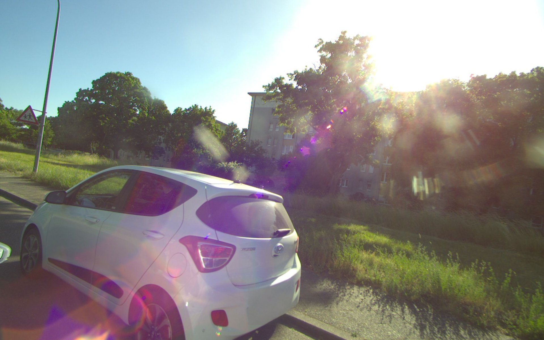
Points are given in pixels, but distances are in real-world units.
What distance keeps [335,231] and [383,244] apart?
1459 millimetres

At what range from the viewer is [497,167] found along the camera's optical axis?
80.7 ft

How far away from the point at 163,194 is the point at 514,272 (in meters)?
7.76

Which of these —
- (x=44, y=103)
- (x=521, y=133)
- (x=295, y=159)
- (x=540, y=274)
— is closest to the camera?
(x=540, y=274)

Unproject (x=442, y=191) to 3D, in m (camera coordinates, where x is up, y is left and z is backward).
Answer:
(-1.07, -14.08, -23.26)

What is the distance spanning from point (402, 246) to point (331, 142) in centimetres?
1120

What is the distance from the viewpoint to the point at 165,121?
52.3m

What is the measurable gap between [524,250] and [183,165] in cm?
5538

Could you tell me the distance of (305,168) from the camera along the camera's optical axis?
32.3 metres

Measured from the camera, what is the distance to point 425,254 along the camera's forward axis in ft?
23.3

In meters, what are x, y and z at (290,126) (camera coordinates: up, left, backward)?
(3.79, -1.37, -21.68)

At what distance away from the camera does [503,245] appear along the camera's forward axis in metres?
10.0

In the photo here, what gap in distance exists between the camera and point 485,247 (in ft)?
32.4

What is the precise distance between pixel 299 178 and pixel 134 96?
34.7 metres

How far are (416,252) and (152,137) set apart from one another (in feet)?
166

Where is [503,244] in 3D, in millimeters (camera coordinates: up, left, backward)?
(-2306, -8284, -10045)

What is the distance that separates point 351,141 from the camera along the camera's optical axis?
16876 mm

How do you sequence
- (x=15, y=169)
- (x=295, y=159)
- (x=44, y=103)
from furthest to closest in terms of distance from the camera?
1. (x=295, y=159)
2. (x=15, y=169)
3. (x=44, y=103)

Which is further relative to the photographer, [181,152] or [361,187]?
[181,152]

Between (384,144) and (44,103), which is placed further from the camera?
(384,144)

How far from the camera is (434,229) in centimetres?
1130

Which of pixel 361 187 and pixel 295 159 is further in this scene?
pixel 361 187

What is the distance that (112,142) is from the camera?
164 feet
